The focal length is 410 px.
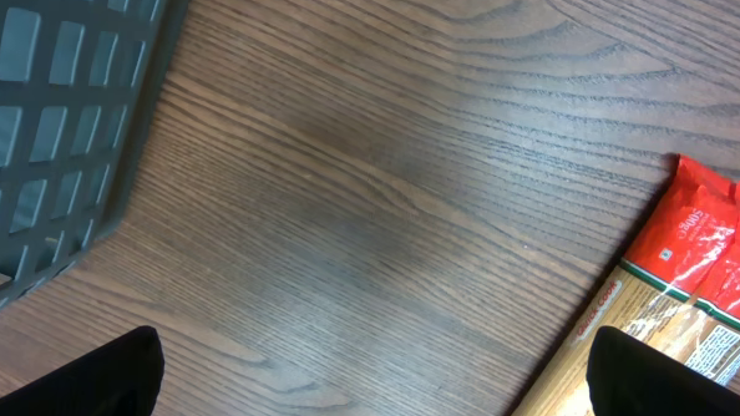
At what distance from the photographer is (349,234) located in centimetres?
27.0

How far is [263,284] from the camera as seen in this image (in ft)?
0.935

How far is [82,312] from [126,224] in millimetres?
85

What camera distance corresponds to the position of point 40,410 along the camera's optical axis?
62mm

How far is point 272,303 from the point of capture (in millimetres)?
287

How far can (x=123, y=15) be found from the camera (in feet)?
0.618

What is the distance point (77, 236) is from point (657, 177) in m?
0.340

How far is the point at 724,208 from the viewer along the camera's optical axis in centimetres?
22.1

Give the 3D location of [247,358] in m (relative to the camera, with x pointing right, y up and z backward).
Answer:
(-0.091, -0.111, -0.299)

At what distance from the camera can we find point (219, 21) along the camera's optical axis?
0.829ft

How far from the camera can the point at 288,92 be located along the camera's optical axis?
10.08 inches

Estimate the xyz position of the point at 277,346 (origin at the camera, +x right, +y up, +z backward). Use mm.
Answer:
(-68, -101, -294)

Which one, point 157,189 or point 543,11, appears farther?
point 157,189

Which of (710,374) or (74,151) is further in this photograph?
(710,374)

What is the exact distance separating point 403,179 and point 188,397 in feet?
0.783

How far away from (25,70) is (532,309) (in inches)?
11.35

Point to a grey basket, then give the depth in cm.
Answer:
[55,118], 17.6 cm

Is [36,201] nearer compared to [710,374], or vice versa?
[36,201]
